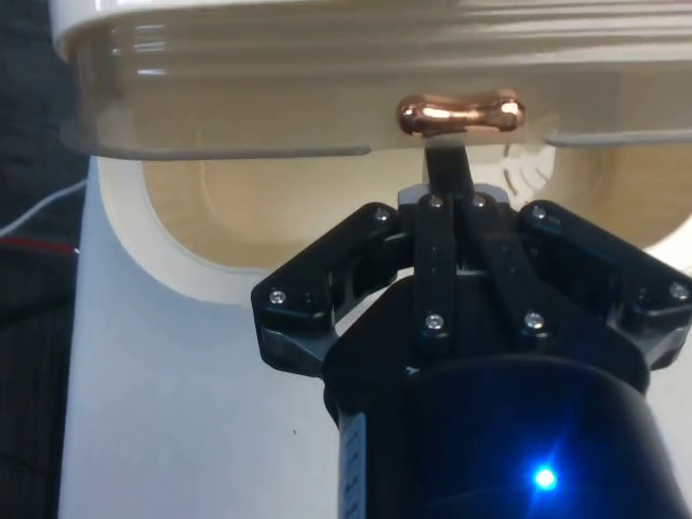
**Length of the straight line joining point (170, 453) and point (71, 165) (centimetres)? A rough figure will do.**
Best guess: 96 centimetres.

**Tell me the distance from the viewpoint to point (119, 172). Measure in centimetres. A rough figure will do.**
35 centimetres from the camera.

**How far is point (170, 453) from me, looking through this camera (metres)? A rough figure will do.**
It's roughly 0.52 metres from the lens.

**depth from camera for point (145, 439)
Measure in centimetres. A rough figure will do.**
Maybe 52 centimetres.

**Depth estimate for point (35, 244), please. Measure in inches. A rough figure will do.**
Roughly 52 inches from the viewpoint.

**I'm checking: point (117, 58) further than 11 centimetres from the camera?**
yes

